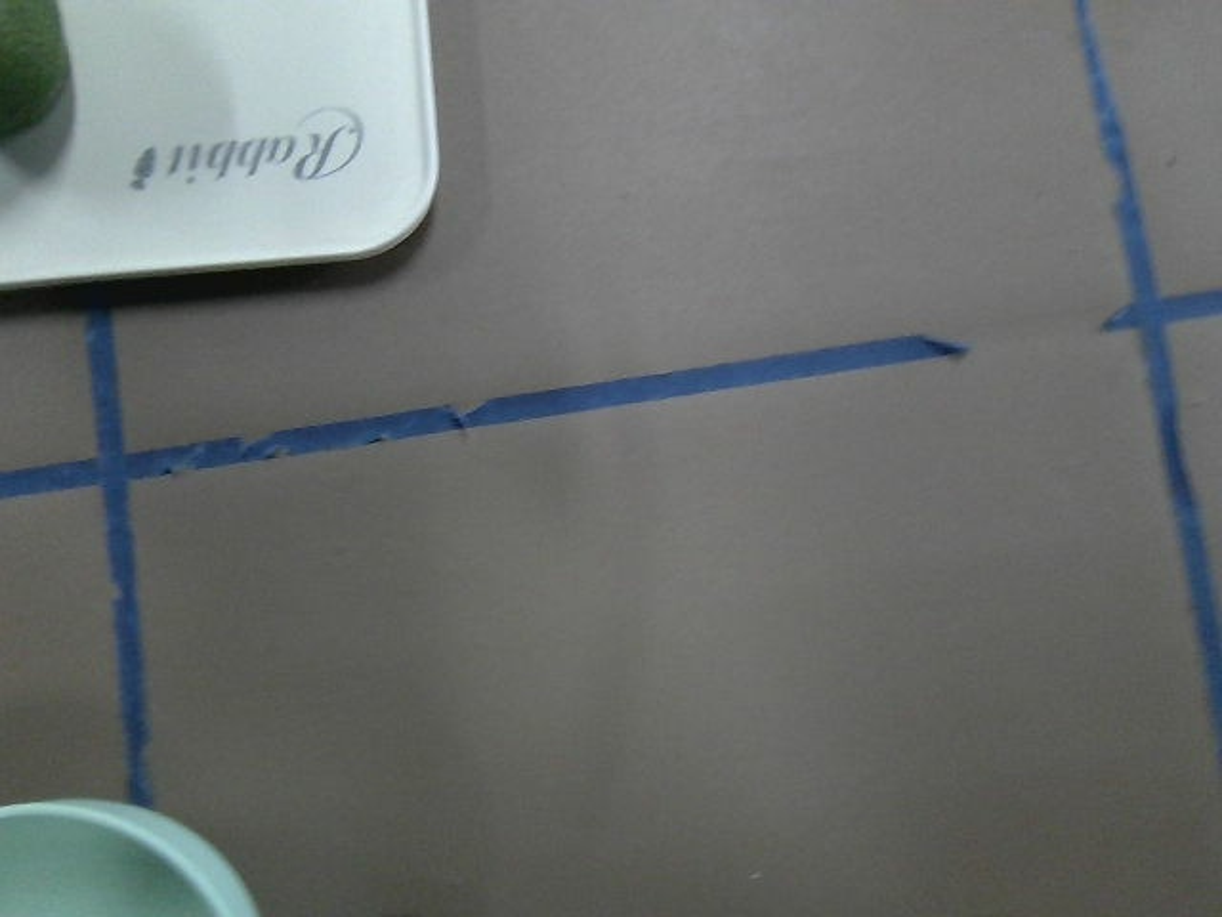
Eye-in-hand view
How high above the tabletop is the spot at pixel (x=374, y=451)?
Its height is 0.0 cm.
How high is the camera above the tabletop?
The camera is at 33.4 cm.
